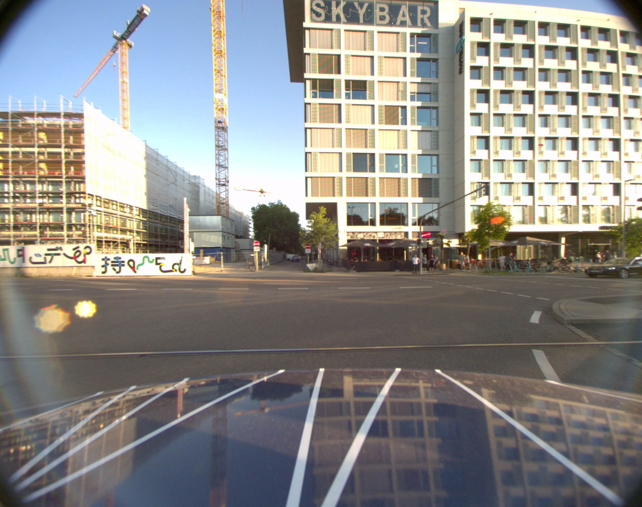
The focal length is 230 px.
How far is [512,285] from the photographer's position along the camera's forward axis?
1225 centimetres

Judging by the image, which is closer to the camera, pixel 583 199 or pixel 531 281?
pixel 531 281

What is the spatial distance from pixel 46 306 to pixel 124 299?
215 cm

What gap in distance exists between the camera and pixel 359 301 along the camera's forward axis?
8.29 m

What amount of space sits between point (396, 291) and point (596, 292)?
8.15 metres

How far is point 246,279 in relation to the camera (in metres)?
18.0

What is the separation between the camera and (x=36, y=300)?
9535 mm

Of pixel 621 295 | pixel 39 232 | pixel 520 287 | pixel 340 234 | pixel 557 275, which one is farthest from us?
pixel 39 232

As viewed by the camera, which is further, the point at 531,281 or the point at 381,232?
the point at 381,232

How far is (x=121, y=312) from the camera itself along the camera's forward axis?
279 inches

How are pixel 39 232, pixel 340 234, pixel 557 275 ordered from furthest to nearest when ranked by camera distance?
pixel 39 232 > pixel 340 234 > pixel 557 275

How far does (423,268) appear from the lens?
21860mm

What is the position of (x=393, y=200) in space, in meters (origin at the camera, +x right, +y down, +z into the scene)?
(9.06, -7.08, 28.63)

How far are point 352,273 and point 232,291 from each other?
12.8 metres

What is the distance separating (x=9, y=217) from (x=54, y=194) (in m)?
6.86

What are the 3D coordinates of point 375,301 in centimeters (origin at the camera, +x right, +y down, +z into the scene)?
(195, 165, 817)

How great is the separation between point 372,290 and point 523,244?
959 inches

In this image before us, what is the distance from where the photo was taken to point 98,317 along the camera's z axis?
6489 millimetres

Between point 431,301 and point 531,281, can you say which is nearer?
point 431,301

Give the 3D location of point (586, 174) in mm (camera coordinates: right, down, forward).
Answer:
(33291, -10307, 28374)

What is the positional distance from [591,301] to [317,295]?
954cm

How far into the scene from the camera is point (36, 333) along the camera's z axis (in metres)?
5.08

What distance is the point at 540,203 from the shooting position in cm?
2794
